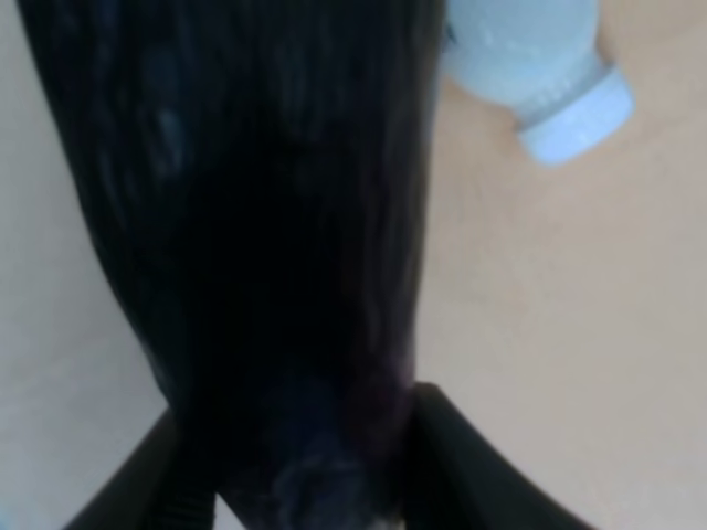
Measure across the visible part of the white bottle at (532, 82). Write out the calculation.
Real span: about 5.7 cm
Edge pixels: (458, 82), (625, 82)
Span in pixels = 625 - 458 = 167 px
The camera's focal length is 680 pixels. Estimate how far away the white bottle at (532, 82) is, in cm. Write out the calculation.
Depth = focal length * real span / span in pixels = 680 * 5.7 / 167 = 23.2 cm
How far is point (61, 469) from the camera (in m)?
0.300
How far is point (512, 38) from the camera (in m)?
0.221
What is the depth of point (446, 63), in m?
0.241
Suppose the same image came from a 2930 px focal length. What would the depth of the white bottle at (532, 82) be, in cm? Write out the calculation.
Depth = focal length * real span / span in pixels = 2930 * 5.7 / 167 = 100.0 cm
